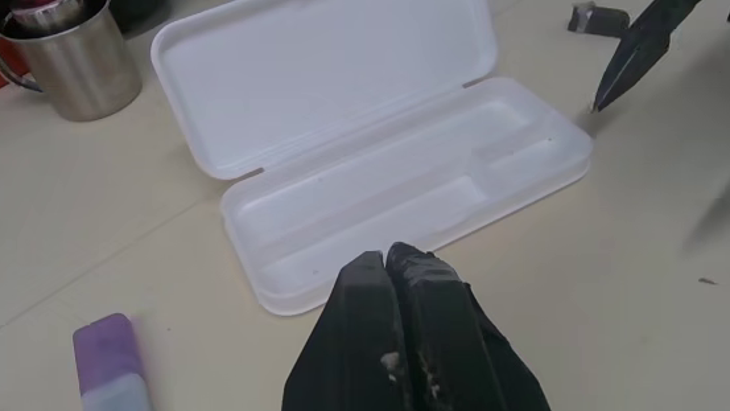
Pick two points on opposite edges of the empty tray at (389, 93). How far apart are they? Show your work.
Physical size ≈ 19.7 cm
Edges: (217, 177), (495, 43)
Apparent size = √((495 - 217)² + (177 - 43)²) = 309 px
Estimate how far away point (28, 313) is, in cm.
29.1
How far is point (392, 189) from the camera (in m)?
0.309
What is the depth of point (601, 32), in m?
0.385
